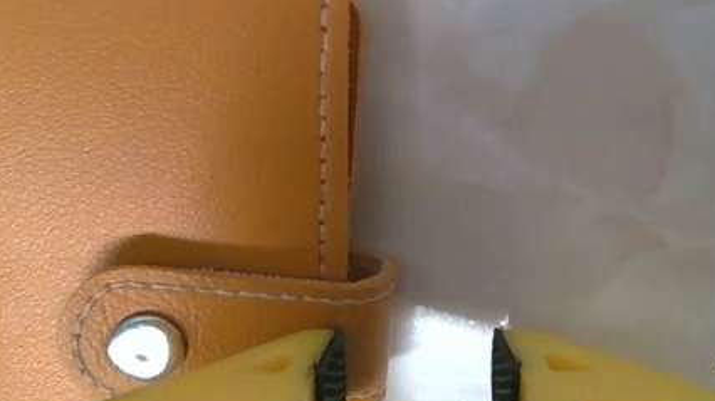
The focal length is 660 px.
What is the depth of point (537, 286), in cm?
9.8
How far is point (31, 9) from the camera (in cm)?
8.9
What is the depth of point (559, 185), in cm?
9.3
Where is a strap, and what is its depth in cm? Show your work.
Position in the image: (225, 312)
Edges: (68, 310), (387, 332)
Size in pixels = sqrt((387 - 68)**2 + (332 - 310)**2) = 320 px
True size ~ 4.6 cm
Depth = focal length * true size / size in pixels = 660 * 4.6 / 320 = 9.5 cm
